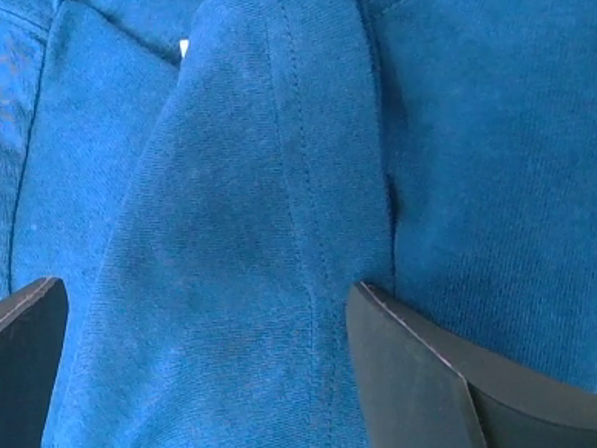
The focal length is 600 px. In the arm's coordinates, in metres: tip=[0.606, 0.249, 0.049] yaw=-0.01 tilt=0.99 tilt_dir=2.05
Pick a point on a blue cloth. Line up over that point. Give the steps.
Blue cloth: pixel (394, 108)
Where the gripper would land: (219, 291)
Error right in the picture ≈ 0.043 m
Error up in the picture ≈ 0.044 m
Picture right, in the arm's axes = (cos(yaw), sin(yaw)) = (cos(-0.01), sin(-0.01)) = (1.000, -0.010)
Picture up, in the arm's axes = (-sin(yaw), cos(yaw)) = (0.010, 1.000)
Move = error right × picture right + error up × picture up = 0.043 × (1.000, -0.010) + 0.044 × (0.010, 1.000) = (0.043, 0.044) m
Goal = tip + move = (0.606, 0.249) + (0.043, 0.044) = (0.649, 0.293) m
Length of the move = √(0.043² + 0.044²) = 0.062 m
Lined up before the move (within 0.02 m)? 0.062 ≥ 0.02, so no
